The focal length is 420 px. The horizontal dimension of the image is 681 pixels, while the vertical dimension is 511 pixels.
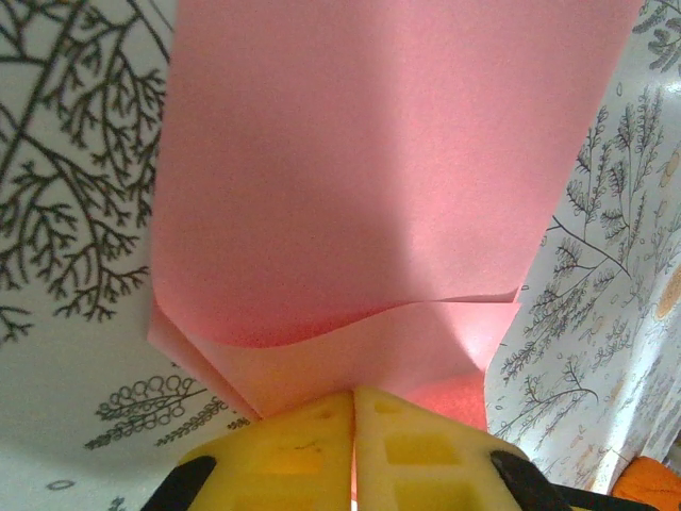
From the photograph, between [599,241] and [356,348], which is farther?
[599,241]

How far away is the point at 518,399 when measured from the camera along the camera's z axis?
0.15 meters

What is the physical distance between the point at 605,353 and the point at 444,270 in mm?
154

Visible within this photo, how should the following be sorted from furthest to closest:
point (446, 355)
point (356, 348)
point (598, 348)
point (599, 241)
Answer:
1. point (598, 348)
2. point (599, 241)
3. point (446, 355)
4. point (356, 348)

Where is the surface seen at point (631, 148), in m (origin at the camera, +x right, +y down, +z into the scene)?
(0.093, -0.035, 0.132)

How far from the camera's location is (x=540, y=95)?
0.09 metres

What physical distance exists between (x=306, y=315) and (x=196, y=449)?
0.093ft

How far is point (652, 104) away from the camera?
130 millimetres

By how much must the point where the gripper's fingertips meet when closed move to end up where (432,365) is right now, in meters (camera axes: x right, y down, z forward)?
(0.021, -0.006, 0.013)

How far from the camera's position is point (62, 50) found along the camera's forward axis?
43 millimetres

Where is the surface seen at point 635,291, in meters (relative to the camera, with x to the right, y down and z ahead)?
(0.136, 0.016, 0.191)

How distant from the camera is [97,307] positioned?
54 millimetres

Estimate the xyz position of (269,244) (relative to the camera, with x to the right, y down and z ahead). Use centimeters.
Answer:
(-1.2, -0.2, 6.6)

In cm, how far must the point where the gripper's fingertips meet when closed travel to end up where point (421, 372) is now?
2.2

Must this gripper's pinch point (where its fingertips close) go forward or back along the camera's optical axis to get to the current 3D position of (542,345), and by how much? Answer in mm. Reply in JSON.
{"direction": "forward", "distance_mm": 54}

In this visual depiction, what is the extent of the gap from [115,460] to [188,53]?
0.198 feet

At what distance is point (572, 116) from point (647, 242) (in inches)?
4.14

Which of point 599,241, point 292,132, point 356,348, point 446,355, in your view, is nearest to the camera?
point 292,132

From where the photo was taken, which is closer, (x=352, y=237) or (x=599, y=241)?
(x=352, y=237)

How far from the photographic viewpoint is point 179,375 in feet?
0.21

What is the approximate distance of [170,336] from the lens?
0.203 ft

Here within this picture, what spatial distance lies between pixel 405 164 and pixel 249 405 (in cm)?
5.3

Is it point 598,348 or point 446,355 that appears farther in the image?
point 598,348

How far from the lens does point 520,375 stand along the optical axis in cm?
14.6

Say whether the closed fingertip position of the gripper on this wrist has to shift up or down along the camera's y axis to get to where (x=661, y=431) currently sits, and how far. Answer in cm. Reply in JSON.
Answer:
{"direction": "down", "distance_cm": 14.3}

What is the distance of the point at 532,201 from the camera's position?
0.11 meters

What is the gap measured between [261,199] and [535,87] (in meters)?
0.07
